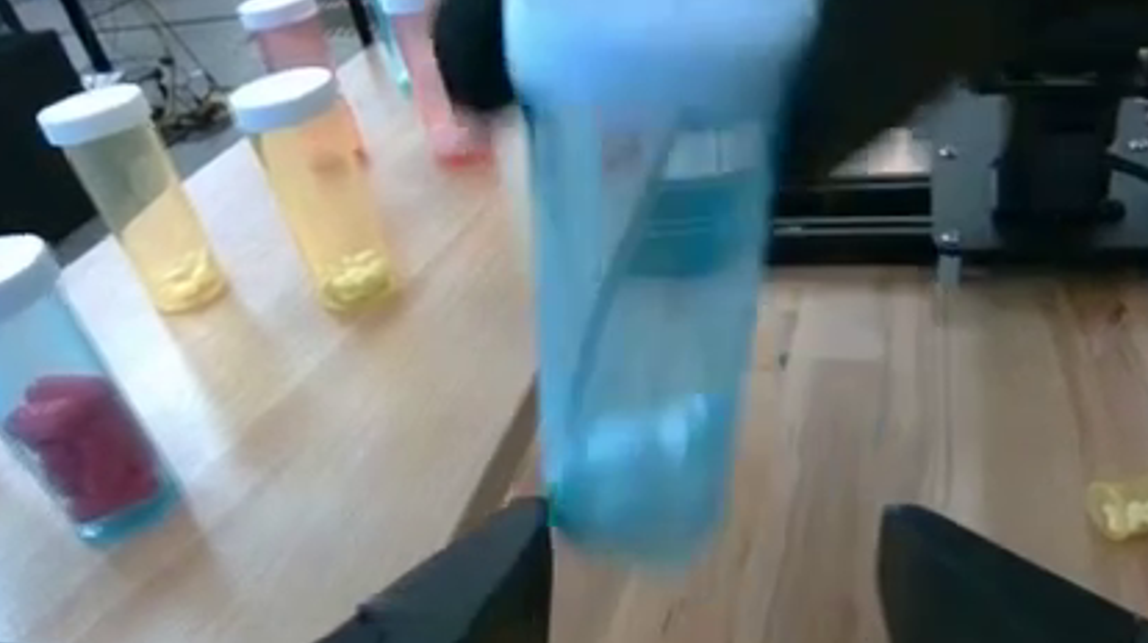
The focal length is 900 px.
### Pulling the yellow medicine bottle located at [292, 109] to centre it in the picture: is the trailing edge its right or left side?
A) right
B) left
B

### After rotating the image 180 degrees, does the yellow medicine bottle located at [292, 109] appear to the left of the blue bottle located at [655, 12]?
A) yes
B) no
B

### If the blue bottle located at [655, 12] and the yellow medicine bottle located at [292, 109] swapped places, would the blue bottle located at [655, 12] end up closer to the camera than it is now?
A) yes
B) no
B

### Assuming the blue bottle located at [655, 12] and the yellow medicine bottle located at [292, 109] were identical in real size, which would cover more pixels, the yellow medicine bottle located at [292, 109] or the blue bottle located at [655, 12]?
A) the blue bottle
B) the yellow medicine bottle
A

